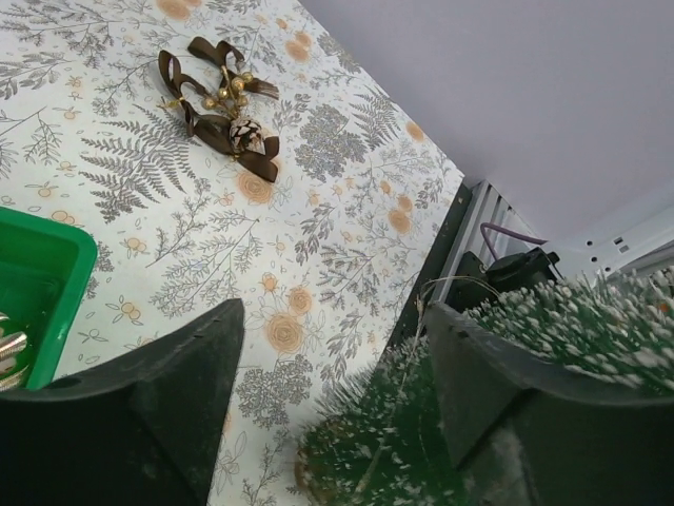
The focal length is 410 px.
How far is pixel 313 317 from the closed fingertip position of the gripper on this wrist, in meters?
0.298

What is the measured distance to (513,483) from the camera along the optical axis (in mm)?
77

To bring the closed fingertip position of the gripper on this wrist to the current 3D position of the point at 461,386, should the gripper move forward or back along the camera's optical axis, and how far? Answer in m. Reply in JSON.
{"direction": "back", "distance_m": 0.041}

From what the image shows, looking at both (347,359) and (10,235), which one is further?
(347,359)

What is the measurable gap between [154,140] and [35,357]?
0.817 feet

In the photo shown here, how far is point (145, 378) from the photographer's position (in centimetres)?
7.9

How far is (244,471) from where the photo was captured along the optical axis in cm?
34.0

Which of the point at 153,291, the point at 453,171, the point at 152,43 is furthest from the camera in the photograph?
the point at 453,171

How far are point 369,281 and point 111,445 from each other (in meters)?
0.449

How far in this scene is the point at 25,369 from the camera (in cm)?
24.8

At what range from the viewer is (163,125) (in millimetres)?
437

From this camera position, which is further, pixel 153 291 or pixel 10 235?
pixel 153 291

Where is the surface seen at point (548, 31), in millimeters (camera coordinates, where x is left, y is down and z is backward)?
(-311, -335, -602)

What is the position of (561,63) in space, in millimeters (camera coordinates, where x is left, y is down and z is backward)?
(-341, -295, -621)

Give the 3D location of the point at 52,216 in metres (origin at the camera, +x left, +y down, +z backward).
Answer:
(0.239, -0.034, -0.339)

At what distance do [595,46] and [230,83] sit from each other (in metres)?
0.524

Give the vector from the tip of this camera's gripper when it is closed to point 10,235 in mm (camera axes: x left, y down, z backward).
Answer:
(221, -34, -127)

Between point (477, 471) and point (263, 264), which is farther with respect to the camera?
point (263, 264)

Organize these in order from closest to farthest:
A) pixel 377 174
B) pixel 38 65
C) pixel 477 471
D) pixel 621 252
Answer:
pixel 477 471 → pixel 38 65 → pixel 621 252 → pixel 377 174

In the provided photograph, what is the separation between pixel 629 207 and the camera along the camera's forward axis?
444mm

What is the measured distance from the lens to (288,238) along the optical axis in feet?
1.532

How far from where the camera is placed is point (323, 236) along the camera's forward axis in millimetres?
500

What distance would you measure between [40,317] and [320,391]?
0.812 ft

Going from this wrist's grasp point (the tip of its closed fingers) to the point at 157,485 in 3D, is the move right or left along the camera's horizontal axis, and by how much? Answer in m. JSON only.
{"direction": "left", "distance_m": 0.035}

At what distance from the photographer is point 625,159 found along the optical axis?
669mm

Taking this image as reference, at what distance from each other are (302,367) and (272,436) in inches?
2.83

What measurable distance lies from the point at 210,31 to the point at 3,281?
40.4 centimetres
